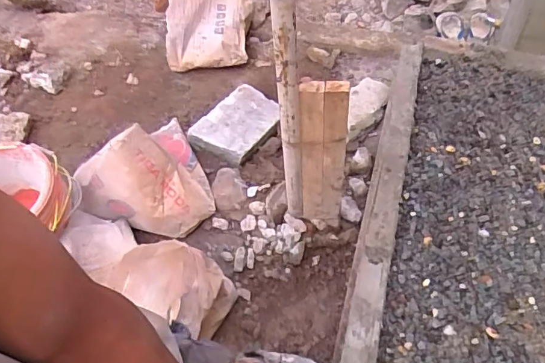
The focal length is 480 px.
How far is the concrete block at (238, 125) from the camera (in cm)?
170.6
